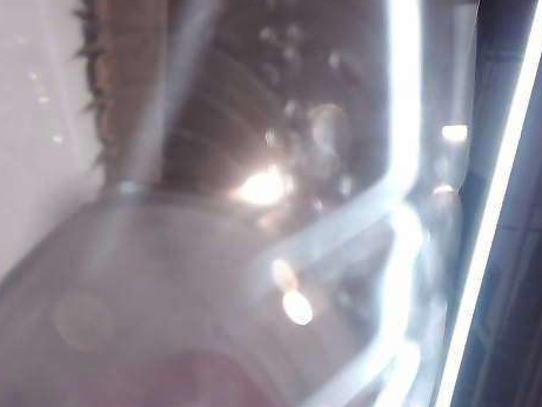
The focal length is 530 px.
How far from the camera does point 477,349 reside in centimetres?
444.4

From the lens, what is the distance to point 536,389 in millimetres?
4018

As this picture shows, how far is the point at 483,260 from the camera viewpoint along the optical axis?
4502 mm

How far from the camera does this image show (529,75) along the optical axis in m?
4.117

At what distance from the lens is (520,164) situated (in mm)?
4240

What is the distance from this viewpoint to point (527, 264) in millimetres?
4216

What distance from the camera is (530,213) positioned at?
4.124m

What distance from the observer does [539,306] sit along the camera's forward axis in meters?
4.083

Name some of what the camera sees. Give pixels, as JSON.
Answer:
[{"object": "bottle", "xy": [241, 304]}]
